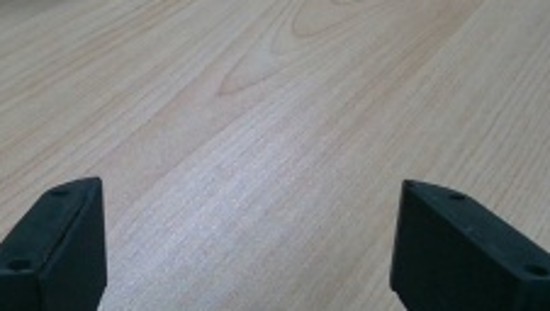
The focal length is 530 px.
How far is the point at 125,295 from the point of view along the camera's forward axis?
0.436 feet

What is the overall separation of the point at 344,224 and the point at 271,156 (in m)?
0.032

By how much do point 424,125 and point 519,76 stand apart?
1.98 inches

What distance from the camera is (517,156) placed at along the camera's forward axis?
184 mm

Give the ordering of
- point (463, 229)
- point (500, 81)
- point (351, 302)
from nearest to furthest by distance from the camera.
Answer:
point (463, 229) < point (351, 302) < point (500, 81)

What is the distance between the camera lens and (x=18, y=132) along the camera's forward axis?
165 millimetres

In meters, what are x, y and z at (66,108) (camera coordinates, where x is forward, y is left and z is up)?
(0.175, 0.072, 0.017)

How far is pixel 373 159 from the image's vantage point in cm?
17.6

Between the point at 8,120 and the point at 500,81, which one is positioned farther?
the point at 500,81

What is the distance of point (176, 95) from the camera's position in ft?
0.606

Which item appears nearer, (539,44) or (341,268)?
(341,268)

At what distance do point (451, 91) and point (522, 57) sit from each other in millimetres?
39

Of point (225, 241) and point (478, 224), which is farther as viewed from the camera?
point (225, 241)

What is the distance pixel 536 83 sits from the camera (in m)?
0.211

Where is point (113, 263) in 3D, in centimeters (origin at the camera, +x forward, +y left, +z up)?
(13.8, 4.4, -3.0)

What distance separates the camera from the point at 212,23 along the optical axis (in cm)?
21.5

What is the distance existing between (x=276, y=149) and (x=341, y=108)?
1.25 inches

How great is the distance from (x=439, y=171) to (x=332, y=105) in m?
0.042

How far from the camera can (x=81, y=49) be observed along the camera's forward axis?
19.6 centimetres

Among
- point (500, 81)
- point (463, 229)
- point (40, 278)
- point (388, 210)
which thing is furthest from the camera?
point (500, 81)

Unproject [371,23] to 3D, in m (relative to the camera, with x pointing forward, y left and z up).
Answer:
(0.226, -0.038, 0.054)

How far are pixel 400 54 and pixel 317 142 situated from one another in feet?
0.197

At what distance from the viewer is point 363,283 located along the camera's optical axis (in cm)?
14.5
